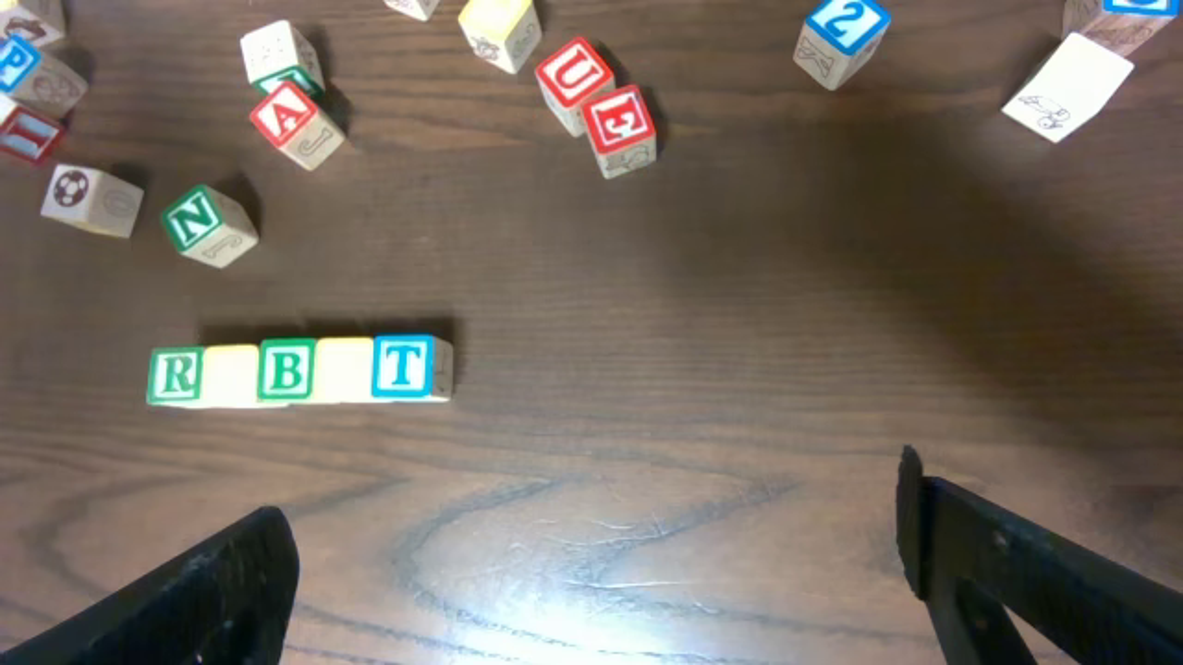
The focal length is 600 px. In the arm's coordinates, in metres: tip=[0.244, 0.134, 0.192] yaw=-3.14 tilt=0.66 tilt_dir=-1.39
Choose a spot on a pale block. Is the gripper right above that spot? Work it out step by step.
Pale block: pixel (503, 30)
Spot straight below the gripper: (643, 494)
Offset right in the image: about -0.067 m
Offset up in the image: about 0.231 m
Image right, in the arm's axes = (cos(yaw), sin(yaw)) = (cos(-3.14), sin(-3.14)) = (-1.000, -0.002)
Image up, in the arm's axes = (-sin(yaw), cos(yaw)) = (0.002, -1.000)
Move = offset right * image right + offset up * image up = -0.067 * (-1.000, -0.002) + 0.231 * (0.002, -1.000) = (0.067, -0.231) m
Target = tip + move = (0.244, 0.134) + (0.067, -0.231) = (0.311, -0.097) m
Distance to move = sqrt(0.067^2 + (-0.231)^2) = 0.241 m
Lined up (within 0.02 m)? 0.241 >= 0.02, so no
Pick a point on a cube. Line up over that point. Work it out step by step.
Cube: pixel (207, 222)
Spot straight below the gripper: (643, 494)
Offset right in the image: about -0.224 m
Offset up in the image: about 0.135 m
Image right, in the arm's axes = (cos(yaw), sin(yaw)) = (cos(-3.14), sin(-3.14)) = (-1.000, -0.002)
Image up, in the arm's axes = (-sin(yaw), cos(yaw)) = (0.002, -1.000)
Move = offset right * image right + offset up * image up = -0.224 * (-1.000, -0.002) + 0.135 * (0.002, -1.000) = (0.224, -0.135) m
Target = tip + move = (0.244, 0.134) + (0.224, -0.135) = (0.468, -0.001) m
Distance to move = sqrt(0.224^2 + (-0.135)^2) = 0.262 m
Lined up to begin with (within 0.02 m)? 0.262 >= 0.02, so no
